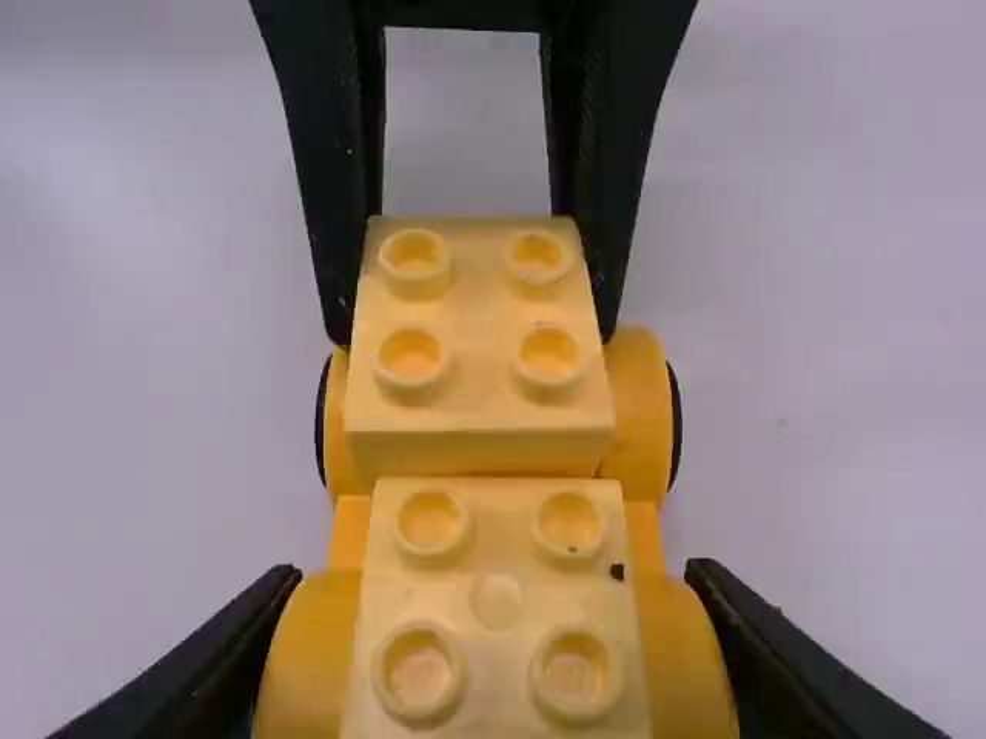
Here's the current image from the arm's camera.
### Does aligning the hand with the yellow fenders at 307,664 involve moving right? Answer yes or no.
No

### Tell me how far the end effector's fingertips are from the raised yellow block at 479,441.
It's 3.3 cm.

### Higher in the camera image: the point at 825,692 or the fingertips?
In the camera image, the fingertips appear higher than the point at 825,692.

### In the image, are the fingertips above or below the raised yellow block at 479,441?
The fingertips appear below the raised yellow block at 479,441 in the image.

